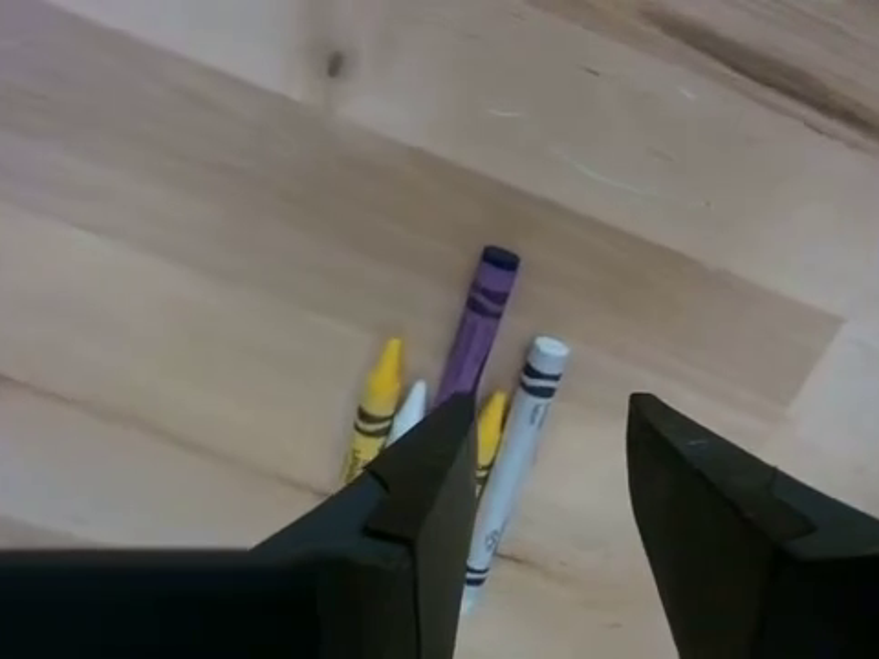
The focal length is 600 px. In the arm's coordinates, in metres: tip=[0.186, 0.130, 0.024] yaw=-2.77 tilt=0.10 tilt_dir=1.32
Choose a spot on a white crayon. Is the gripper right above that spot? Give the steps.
White crayon: at (541, 374)
Spot straight below the gripper: (562, 346)
Error right in the image ≈ -0.005 m
Error up in the image ≈ -0.007 m
Image right, in the arm's axes = (cos(yaw), sin(yaw)) = (cos(-2.77), sin(-2.77)) = (-0.932, -0.363)
Image up, in the arm's axes = (-sin(yaw), cos(yaw)) = (0.363, -0.932)
Move = error right · image right + error up · image up = -0.005 · (-0.932, -0.363) + (-0.007) · (0.363, -0.932) = (0.002, 0.008) m
New position = tip + move = (0.186, 0.130) + (0.002, 0.008) = (0.188, 0.138) m
Distance to move = √(0.002² + 0.008²) = 0.008 m
Lined up (within 0.02 m)? 0.008 < 0.02, so yes
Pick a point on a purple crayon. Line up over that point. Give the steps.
Purple crayon: at (493, 284)
Spot straight below the gripper: (562, 346)
Error right in the image ≈ -0.015 m
Error up in the image ≈ 0.016 m
Image right, in the arm's axes = (cos(yaw), sin(yaw)) = (cos(-2.77), sin(-2.77)) = (-0.932, -0.363)
Image up, in the arm's axes = (-sin(yaw), cos(yaw)) = (0.363, -0.932)
Move = error right · image right + error up · image up = -0.015 · (-0.932, -0.363) + 0.016 · (0.363, -0.932) = (0.020, -0.009) m
New position = tip + move = (0.186, 0.130) + (0.020, -0.009) = (0.206, 0.121) m
Distance to move = √(0.020² + (-0.009)²) = 0.022 m
Lined up before moving (within 0.02 m)? 0.022 ≥ 0.02, so no
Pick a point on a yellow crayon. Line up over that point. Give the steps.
Yellow crayon: at (383, 390)
Spot straight below the gripper: (562, 346)
Error right in the image ≈ -0.041 m
Error up in the image ≈ -0.011 m
Image right, in the arm's axes = (cos(yaw), sin(yaw)) = (cos(-2.77), sin(-2.77)) = (-0.932, -0.363)
Image up, in the arm's axes = (-sin(yaw), cos(yaw)) = (0.363, -0.932)
Move = error right · image right + error up · image up = -0.041 · (-0.932, -0.363) + (-0.011) · (0.363, -0.932) = (0.034, 0.025) m
New position = tip + move = (0.186, 0.130) + (0.034, 0.025) = (0.220, 0.155) m
Distance to move = √(0.034² + 0.025²) = 0.042 m
Lined up before moving (within 0.02 m)? 0.042 ≥ 0.02, so no
